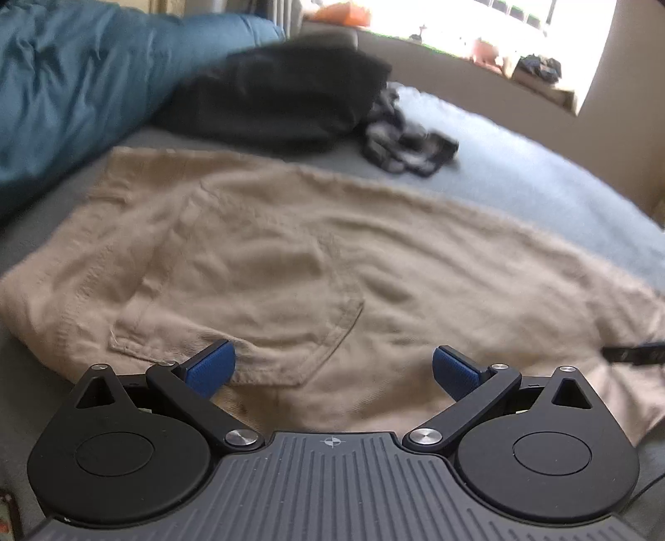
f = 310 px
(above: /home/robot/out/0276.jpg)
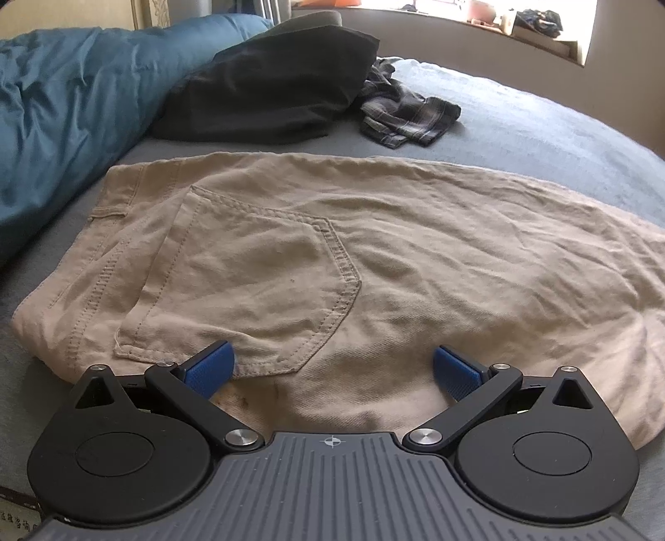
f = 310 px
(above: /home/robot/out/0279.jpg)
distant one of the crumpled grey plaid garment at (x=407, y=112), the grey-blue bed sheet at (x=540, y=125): The grey-blue bed sheet.
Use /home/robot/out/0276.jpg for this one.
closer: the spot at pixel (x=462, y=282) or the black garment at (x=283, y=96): The spot at pixel (x=462, y=282).
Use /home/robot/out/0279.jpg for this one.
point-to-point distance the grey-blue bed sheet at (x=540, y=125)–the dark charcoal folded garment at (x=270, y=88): 442 mm.
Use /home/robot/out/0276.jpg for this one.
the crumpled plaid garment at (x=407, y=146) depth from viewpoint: 374 mm.
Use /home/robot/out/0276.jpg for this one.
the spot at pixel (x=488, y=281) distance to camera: 205 mm.
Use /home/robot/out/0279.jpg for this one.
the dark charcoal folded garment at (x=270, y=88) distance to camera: 331 mm.
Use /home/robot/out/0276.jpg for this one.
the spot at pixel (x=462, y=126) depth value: 542 mm.
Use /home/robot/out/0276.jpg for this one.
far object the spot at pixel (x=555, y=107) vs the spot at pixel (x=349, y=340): The spot at pixel (x=555, y=107).
